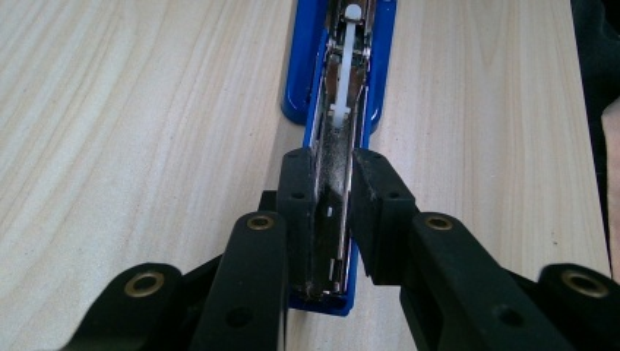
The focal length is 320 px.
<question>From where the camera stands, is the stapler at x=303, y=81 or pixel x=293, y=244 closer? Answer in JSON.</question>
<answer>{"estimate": "pixel x=293, y=244"}</answer>
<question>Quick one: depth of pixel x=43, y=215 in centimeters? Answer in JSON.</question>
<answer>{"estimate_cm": 12.7}</answer>
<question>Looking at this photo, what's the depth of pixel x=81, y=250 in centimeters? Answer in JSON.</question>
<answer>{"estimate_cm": 12.5}</answer>
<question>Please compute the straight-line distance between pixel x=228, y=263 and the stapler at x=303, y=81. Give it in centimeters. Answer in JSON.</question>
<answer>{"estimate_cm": 11.4}</answer>
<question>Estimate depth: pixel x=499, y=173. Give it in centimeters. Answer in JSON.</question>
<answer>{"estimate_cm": 16.7}</answer>
